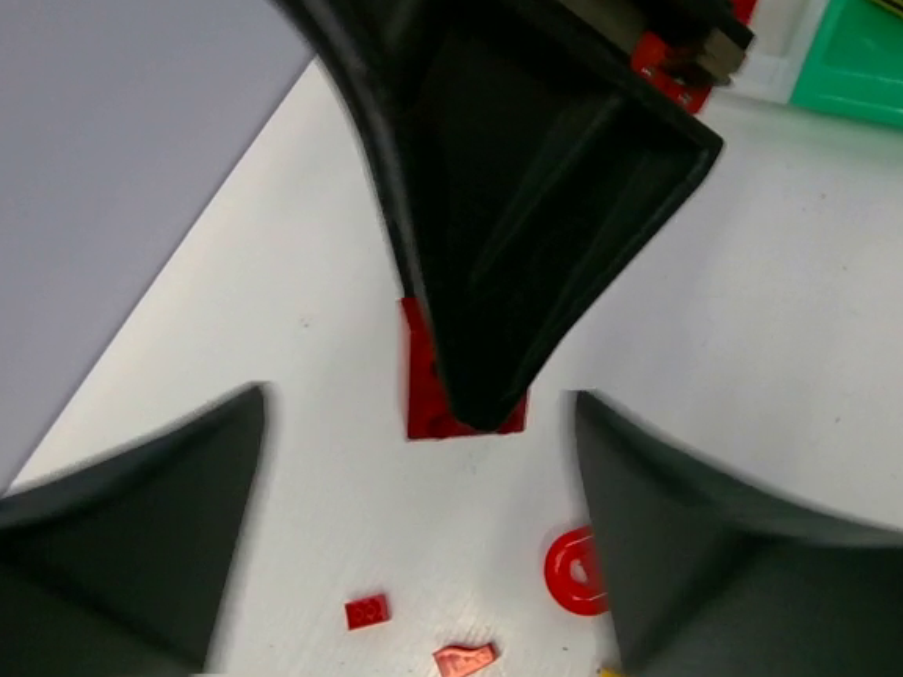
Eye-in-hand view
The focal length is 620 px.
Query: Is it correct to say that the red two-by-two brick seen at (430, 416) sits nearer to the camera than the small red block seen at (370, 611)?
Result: yes
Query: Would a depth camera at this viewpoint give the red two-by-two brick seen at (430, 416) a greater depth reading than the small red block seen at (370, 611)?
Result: no
